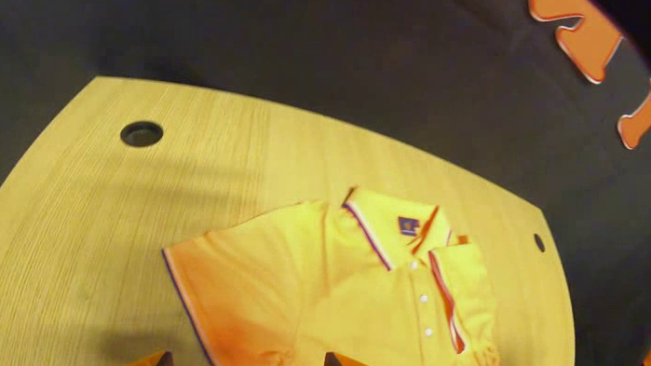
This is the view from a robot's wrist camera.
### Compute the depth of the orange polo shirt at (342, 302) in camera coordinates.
Around 28.1 centimeters.

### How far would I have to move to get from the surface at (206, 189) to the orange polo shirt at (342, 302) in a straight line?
Around 20.2 centimeters.

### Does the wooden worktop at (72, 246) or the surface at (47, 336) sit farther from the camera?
The wooden worktop at (72, 246).

